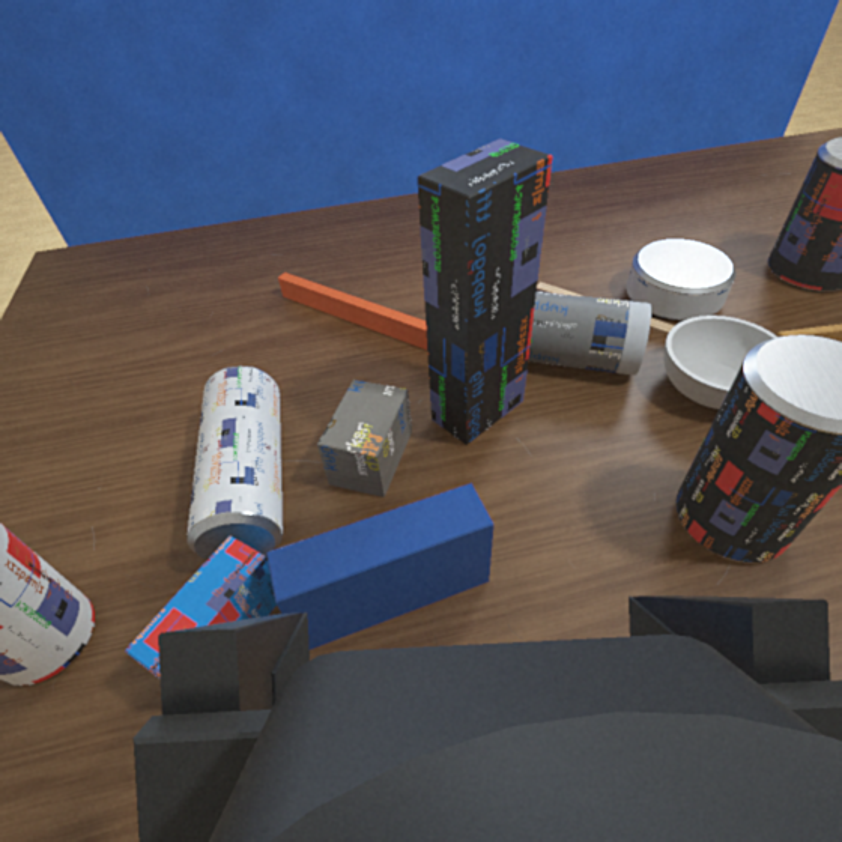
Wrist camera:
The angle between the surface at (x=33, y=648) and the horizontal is 90 deg.
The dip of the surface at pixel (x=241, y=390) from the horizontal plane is 16 deg.
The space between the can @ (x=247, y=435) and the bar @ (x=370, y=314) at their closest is 117 mm.
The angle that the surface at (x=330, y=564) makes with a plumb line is 90 deg.
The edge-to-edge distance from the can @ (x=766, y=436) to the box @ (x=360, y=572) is 126 mm.
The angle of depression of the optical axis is 47 deg.
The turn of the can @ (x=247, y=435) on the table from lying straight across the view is 79 deg.
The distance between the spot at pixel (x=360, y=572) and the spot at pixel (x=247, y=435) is 132 mm.
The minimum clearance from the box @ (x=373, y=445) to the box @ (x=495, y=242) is 18 mm.
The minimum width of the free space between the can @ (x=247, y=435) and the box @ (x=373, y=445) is 28 mm.
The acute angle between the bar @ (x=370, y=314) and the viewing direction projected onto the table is 54 deg.
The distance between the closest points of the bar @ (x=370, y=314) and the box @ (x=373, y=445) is 91 mm.
